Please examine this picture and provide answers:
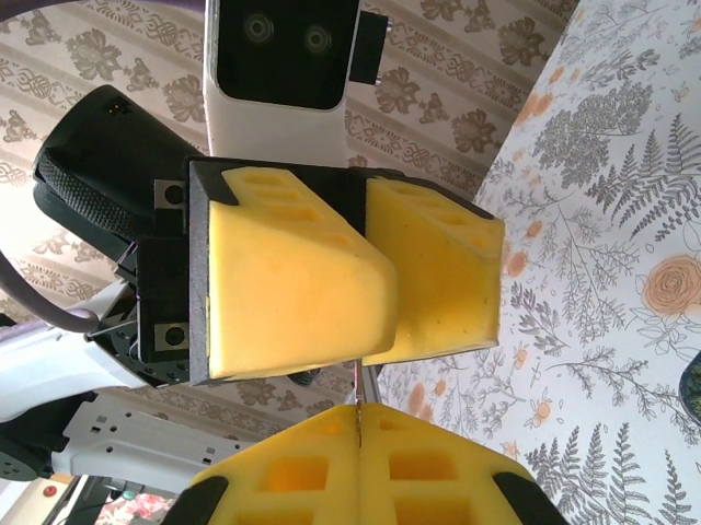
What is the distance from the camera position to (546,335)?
0.359 meters

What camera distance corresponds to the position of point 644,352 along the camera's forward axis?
0.880 feet

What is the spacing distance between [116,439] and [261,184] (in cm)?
39.6

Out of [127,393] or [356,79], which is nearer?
[356,79]

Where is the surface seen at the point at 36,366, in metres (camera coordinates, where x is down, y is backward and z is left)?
(0.069, -0.279, 0.209)

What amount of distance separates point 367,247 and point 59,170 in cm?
16.4

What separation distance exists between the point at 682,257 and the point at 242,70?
0.943 feet

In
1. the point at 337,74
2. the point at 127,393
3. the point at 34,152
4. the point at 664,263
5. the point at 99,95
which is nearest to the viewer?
the point at 337,74

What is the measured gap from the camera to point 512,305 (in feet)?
1.380

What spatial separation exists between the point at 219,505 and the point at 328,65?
0.401 feet

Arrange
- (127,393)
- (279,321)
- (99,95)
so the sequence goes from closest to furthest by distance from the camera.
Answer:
(279,321) < (99,95) < (127,393)

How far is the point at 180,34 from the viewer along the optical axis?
1.951 ft

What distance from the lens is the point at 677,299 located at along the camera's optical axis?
262mm

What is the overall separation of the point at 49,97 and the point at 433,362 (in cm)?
64.8

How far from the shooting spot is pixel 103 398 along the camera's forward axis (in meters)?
0.412

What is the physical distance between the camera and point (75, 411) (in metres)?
0.392

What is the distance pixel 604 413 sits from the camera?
278 mm

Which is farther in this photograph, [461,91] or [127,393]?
[127,393]

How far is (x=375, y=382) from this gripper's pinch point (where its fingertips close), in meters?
0.611

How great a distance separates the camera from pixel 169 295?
13.0 centimetres

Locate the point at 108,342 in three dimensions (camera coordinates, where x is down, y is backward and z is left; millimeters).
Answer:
(46, -244, 141)

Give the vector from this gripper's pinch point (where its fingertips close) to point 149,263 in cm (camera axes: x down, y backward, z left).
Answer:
(-3.5, -3.4, 6.2)

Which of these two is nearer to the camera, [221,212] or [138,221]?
[221,212]

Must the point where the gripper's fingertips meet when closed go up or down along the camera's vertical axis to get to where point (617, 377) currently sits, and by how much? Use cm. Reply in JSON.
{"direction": "down", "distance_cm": 4.1}

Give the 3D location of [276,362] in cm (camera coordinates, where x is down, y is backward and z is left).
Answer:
(1.8, -7.5, 1.3)

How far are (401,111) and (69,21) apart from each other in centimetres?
47.8

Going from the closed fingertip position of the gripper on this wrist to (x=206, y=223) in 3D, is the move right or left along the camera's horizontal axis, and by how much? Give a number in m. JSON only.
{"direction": "left", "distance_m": 0.028}
